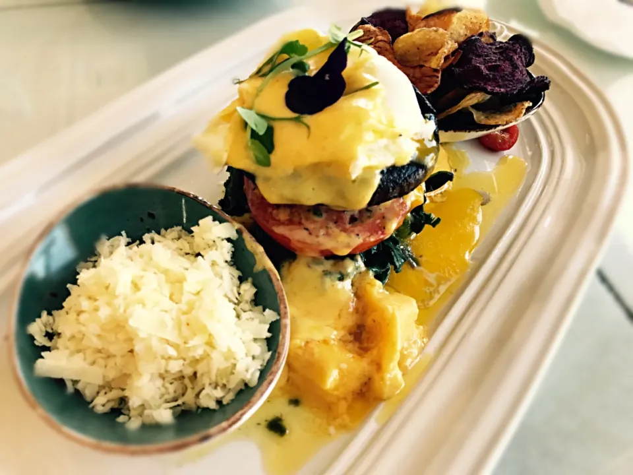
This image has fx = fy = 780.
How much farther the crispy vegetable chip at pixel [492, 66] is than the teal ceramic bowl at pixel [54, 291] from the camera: ten centimetres.
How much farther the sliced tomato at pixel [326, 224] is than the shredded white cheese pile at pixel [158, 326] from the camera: five centimetres.
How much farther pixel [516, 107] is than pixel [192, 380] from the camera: twelve centimetres.
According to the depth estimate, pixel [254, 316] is thirty-four centimetres from the camera.
